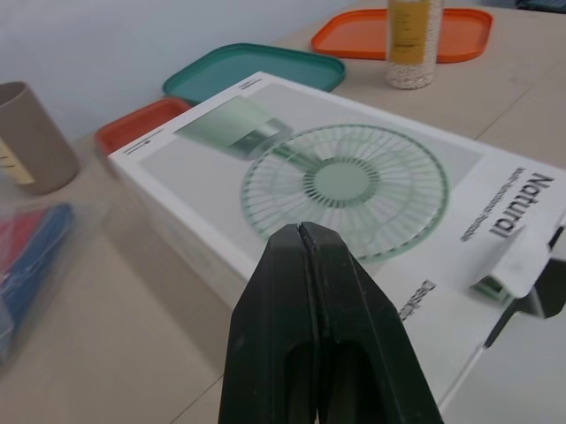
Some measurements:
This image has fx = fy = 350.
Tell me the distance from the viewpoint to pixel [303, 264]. 7.1 centimetres
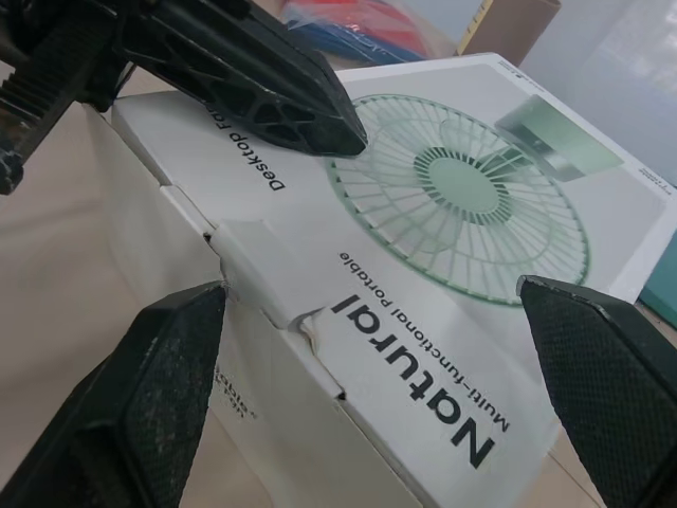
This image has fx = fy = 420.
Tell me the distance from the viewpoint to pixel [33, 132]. 9.5 centimetres
